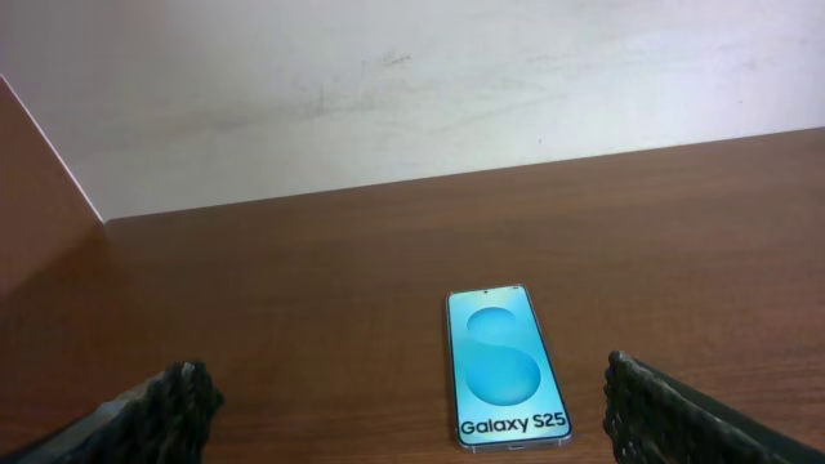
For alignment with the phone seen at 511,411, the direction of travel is right.
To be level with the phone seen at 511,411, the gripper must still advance 0.12 meters.
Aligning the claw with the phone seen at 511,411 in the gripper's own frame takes 0.06 meters right and 0.15 meters down.
